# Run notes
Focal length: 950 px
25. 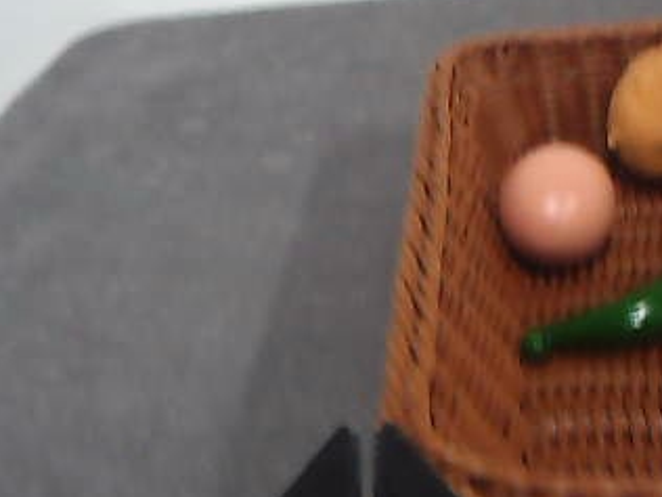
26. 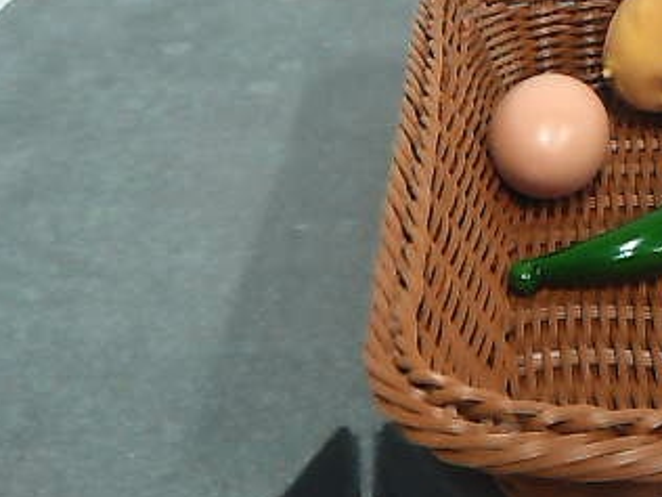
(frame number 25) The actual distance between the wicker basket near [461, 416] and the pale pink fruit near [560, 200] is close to 11.5 cm.
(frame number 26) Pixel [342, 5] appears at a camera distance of 57.2 cm.
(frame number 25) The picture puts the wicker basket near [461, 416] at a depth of 25.1 cm.
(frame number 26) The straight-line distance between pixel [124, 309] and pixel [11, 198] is 10.8 cm.
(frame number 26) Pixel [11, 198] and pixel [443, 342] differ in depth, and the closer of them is pixel [443, 342].
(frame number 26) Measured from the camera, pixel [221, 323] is 33.1 cm away.
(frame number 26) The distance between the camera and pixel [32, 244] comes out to 38.6 cm.
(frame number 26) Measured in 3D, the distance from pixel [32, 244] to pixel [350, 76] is 18.5 cm.
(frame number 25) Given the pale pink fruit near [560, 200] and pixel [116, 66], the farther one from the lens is pixel [116, 66].
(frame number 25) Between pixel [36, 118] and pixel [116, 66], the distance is 9.2 cm.
